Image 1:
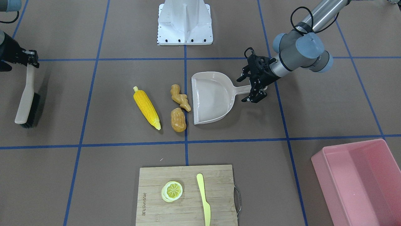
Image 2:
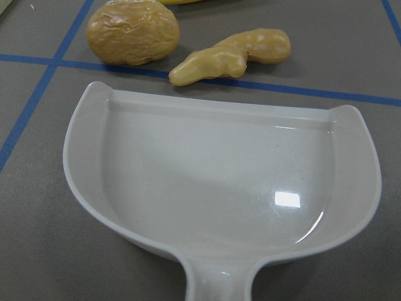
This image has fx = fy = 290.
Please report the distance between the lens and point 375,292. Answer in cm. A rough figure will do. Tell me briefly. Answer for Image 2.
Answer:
I'd say 20 centimeters.
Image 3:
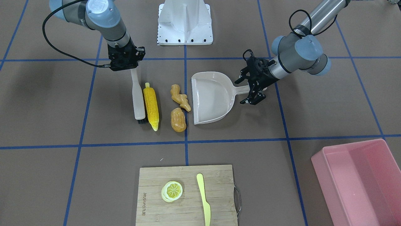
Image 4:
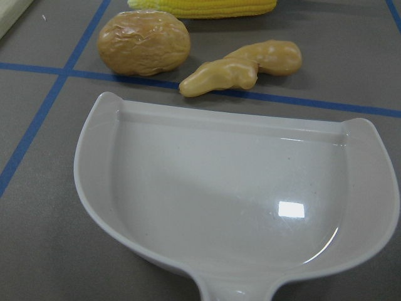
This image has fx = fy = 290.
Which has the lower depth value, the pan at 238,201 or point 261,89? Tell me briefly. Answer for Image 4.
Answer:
It's the pan at 238,201.
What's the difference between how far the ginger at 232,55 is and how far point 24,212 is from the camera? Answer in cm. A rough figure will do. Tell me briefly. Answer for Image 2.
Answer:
The ginger at 232,55 is farther by 6 centimeters.
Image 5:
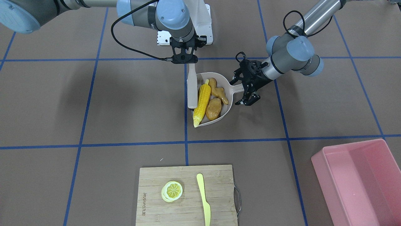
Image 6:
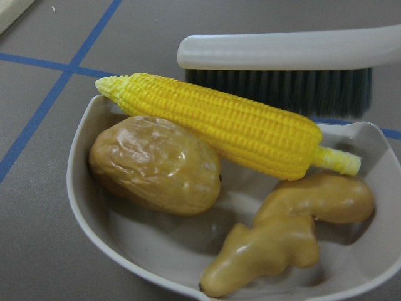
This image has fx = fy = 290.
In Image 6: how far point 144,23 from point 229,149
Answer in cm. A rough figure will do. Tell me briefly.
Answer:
I'd say 23 centimeters.
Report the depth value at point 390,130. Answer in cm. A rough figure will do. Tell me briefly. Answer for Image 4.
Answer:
I'd estimate 28 centimeters.
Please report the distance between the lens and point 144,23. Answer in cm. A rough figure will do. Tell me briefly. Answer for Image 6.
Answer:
I'd estimate 34 centimeters.
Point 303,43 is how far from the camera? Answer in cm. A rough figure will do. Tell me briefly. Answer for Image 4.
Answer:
Its depth is about 35 centimeters.
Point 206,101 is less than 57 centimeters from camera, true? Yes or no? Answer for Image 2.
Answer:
Yes
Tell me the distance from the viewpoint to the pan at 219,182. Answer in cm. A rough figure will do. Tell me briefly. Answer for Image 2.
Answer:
Somewhere near 24 centimeters.
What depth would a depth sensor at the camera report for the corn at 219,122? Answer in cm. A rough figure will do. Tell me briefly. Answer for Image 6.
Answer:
The camera is 19 centimeters from the corn at 219,122.
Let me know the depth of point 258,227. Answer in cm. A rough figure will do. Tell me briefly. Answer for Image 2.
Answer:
The depth is 22 centimeters.
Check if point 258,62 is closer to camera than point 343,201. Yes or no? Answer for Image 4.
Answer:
No
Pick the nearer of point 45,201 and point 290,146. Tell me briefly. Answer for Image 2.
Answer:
Point 45,201 is the nearer one.
